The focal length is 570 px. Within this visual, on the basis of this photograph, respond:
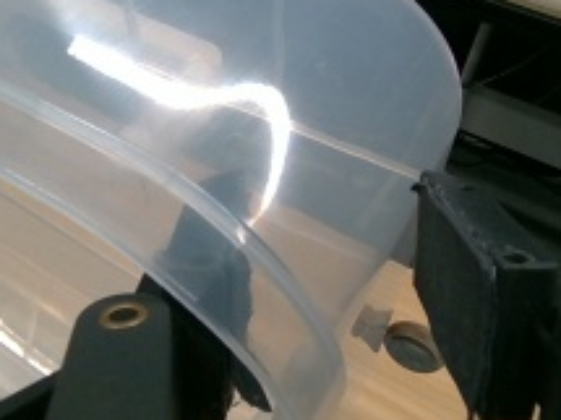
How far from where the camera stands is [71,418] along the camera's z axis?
54 mm

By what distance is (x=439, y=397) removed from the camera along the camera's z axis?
1.331ft

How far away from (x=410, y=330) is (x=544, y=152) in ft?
4.432

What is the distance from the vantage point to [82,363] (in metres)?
0.063

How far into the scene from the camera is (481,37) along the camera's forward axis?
4.802 ft

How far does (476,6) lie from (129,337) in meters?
1.115

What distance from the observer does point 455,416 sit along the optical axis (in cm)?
39.6

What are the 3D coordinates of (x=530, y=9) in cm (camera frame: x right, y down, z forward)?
(45.7, -36.7, 100.6)

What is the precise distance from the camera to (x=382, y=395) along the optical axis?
39.9 cm

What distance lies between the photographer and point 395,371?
0.417 meters

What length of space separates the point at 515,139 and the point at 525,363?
1.713 metres

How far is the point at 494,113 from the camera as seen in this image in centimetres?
163.6

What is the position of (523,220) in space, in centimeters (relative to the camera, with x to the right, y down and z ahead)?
(77.4, 3.2, 180.0)
